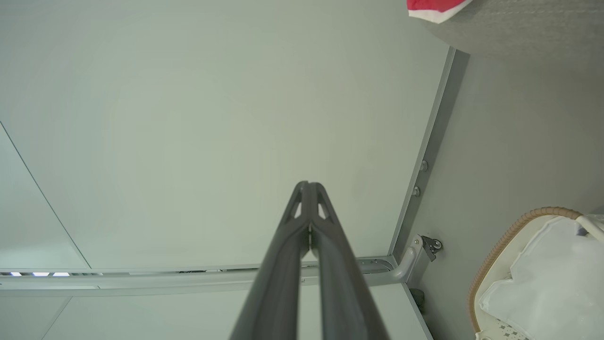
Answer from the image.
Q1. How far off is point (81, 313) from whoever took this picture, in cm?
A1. 66cm

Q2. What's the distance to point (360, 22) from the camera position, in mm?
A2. 529mm

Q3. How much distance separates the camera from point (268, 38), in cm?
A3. 53cm

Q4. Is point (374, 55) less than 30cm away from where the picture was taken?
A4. No

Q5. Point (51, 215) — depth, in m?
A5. 0.67m

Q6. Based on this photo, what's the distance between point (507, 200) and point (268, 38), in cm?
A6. 65cm

